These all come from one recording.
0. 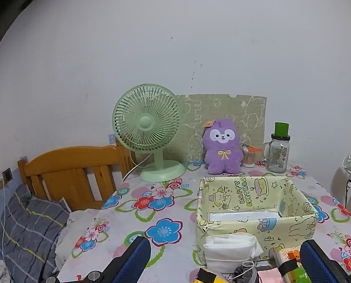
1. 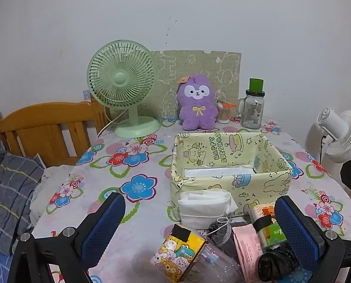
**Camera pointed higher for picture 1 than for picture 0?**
no

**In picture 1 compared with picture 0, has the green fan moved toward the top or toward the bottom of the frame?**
toward the top

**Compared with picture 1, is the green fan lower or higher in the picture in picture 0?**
lower

